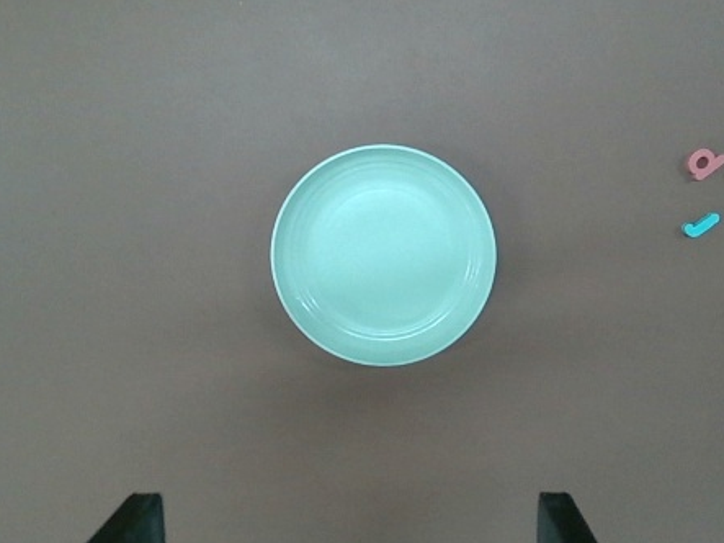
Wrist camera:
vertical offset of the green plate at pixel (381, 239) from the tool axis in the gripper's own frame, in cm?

up by 5.1 centimeters

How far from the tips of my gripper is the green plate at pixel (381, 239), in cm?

41.9 centimeters

